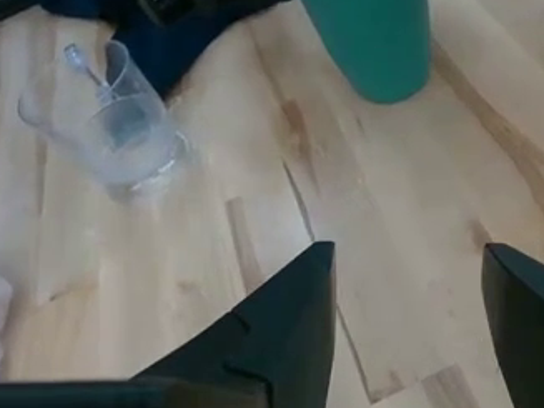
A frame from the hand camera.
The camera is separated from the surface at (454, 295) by 0.261 m.
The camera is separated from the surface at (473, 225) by 0.277 m.
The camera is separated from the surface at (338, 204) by 0.322 m.
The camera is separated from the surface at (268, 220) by 0.335 m.
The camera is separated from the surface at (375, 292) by 0.281 m.
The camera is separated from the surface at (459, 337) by 0.250 m.
